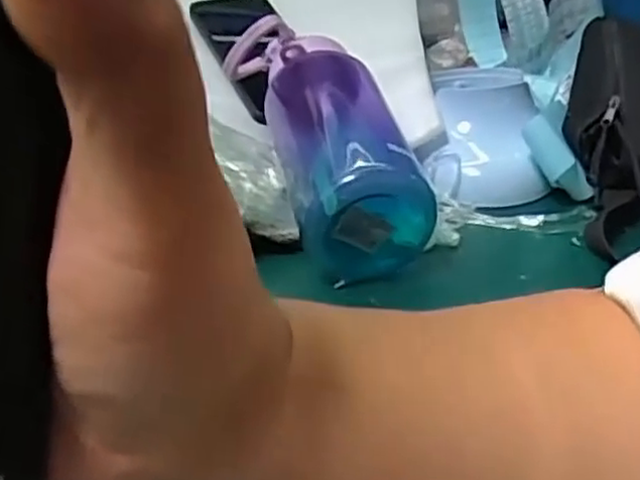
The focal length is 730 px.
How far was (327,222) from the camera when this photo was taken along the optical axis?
43.6 centimetres

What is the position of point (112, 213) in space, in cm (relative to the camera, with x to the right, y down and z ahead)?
(-3.4, -0.4, 12.2)

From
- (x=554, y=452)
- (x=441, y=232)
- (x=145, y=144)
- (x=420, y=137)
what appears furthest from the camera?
(x=420, y=137)

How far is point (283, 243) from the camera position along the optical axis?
0.514 metres

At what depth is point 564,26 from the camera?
825 millimetres

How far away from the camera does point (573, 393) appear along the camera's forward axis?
21.9 centimetres

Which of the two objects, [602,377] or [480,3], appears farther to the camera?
[480,3]

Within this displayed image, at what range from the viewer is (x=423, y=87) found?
596mm

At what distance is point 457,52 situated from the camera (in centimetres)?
81.5

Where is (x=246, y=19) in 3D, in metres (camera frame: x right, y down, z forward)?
(-0.074, -0.223, 0.738)

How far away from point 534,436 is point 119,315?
0.450 feet

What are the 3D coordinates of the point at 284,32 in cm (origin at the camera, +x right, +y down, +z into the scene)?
(-2.7, -15.8, 55.6)

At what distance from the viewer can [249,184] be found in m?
0.502

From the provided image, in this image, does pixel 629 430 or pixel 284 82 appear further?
pixel 284 82

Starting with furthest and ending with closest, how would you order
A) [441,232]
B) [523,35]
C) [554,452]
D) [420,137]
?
1. [523,35]
2. [420,137]
3. [441,232]
4. [554,452]

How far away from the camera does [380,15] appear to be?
727 millimetres

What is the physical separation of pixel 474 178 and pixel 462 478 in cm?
40.2

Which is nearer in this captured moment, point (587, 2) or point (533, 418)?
point (533, 418)

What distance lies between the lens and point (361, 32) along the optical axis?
73.6 cm

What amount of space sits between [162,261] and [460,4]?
76.0 cm

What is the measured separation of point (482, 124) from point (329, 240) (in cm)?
18.1
